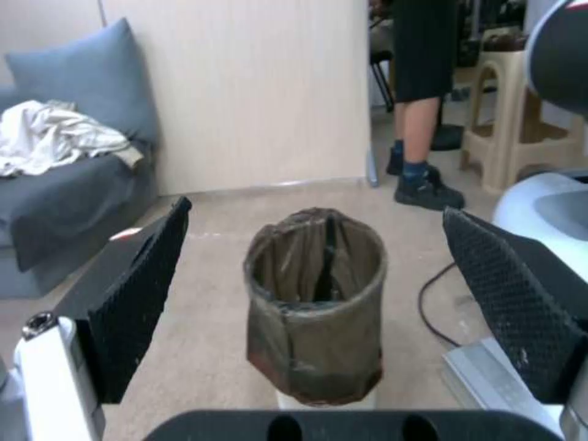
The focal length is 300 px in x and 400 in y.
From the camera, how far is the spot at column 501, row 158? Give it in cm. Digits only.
117

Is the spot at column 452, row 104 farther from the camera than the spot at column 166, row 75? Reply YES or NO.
YES

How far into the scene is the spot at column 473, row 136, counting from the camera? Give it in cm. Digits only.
133

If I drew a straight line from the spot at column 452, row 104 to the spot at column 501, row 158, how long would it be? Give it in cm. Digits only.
165

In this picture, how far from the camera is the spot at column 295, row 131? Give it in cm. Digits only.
151

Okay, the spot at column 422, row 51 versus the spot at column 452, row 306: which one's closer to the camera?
spot at column 452, row 306

